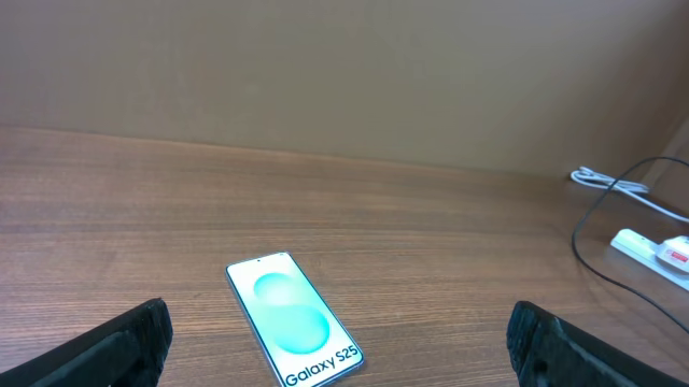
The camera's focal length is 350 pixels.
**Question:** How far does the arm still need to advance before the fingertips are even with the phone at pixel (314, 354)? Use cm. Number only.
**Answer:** 12.2

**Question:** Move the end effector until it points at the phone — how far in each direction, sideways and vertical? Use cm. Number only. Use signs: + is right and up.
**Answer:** -2.3, -16.4

